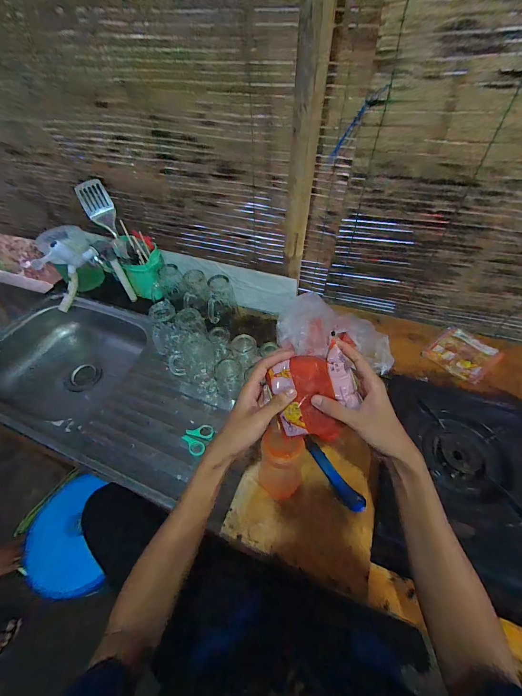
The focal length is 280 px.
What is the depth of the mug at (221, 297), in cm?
79.5
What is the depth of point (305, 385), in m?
0.359
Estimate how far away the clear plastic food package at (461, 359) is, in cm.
70.6
